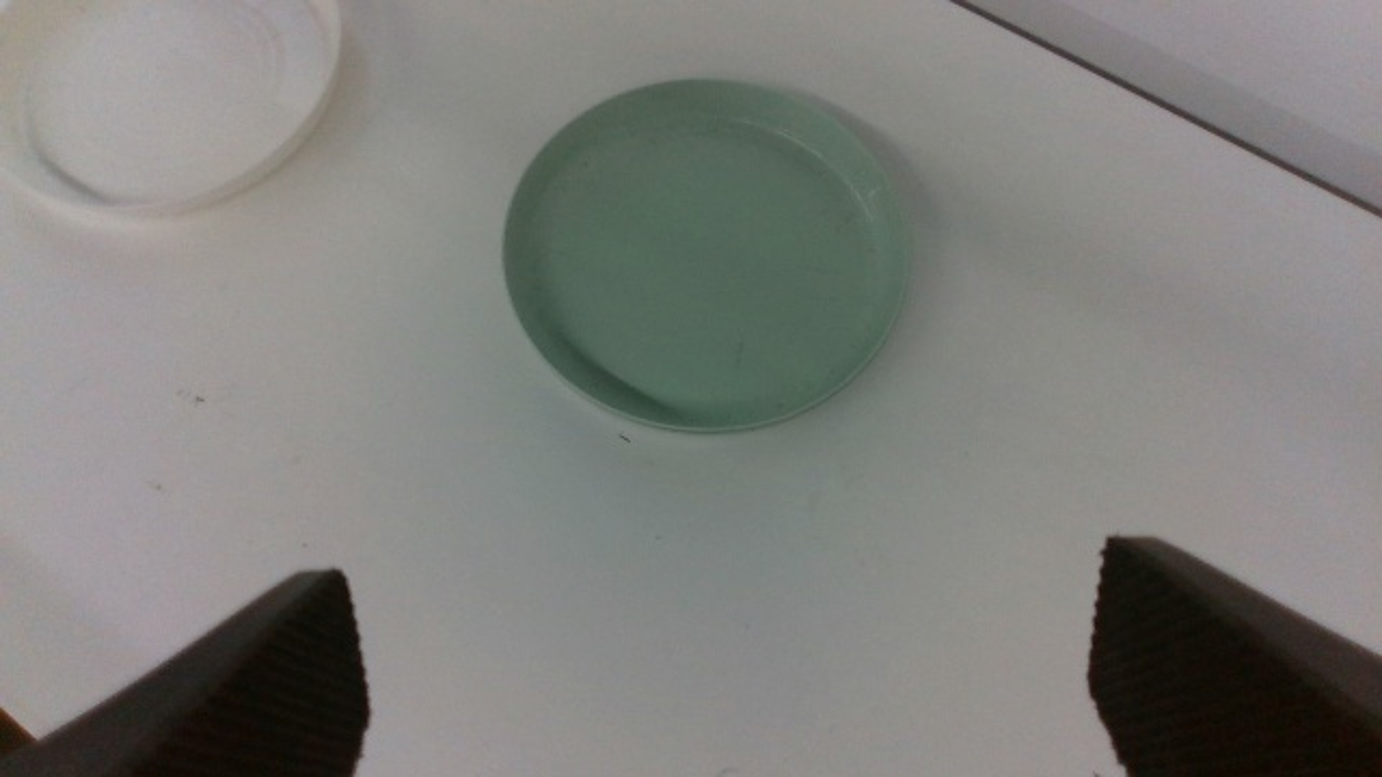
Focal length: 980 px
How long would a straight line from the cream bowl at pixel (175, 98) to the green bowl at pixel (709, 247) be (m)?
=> about 0.283 metres
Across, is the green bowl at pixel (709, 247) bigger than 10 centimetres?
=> yes
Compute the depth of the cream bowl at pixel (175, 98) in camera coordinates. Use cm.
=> about 49.8 centimetres
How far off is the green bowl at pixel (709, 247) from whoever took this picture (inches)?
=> about 18.4 inches
